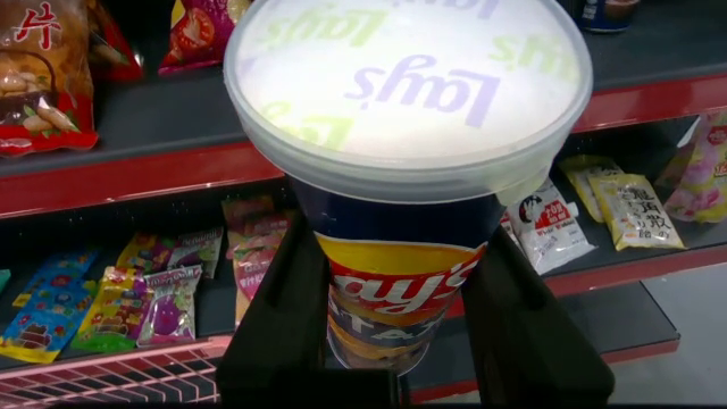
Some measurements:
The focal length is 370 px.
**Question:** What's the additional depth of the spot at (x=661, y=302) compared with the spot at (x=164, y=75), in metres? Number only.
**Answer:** 0.672

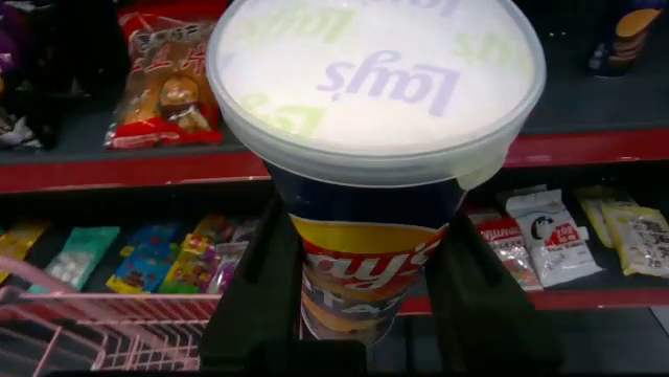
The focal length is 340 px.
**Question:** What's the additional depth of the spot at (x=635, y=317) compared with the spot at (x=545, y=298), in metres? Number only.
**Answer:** 0.343

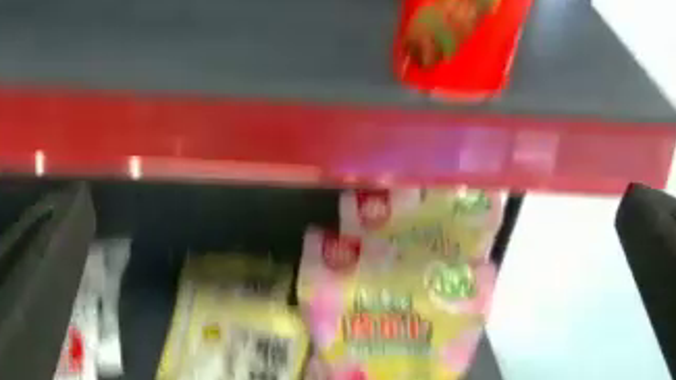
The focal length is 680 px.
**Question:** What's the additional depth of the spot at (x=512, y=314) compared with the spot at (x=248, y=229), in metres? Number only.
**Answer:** 0.641

